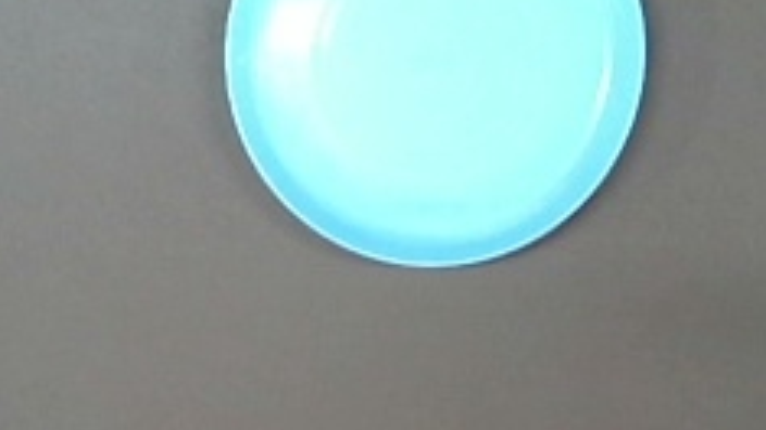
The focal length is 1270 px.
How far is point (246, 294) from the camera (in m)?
0.60
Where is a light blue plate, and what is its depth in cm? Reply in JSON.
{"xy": [438, 17], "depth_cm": 56.6}
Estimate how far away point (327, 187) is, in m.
0.58
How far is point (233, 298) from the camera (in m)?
0.60
